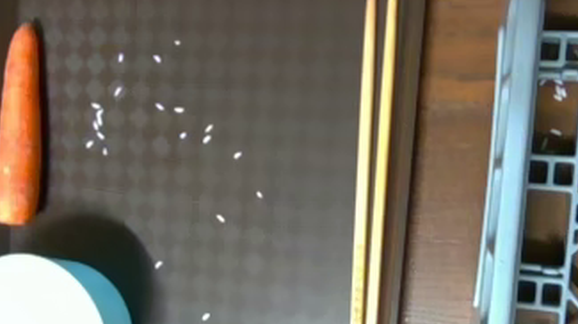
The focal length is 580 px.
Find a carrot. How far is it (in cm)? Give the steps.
Pixel: (15, 187)
Endpoints: (12, 225), (24, 26)
Size in pixels = sqrt((24 - 12)^2 + (225 - 26)^2) = 199 px
True size ≈ 13.5 cm
Distance from the camera = focal length * true size / size in pixels = 580 * 13.5 / 199 = 39.3 cm
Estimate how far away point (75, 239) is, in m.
0.401
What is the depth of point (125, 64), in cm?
38.4
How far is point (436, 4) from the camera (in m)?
0.338
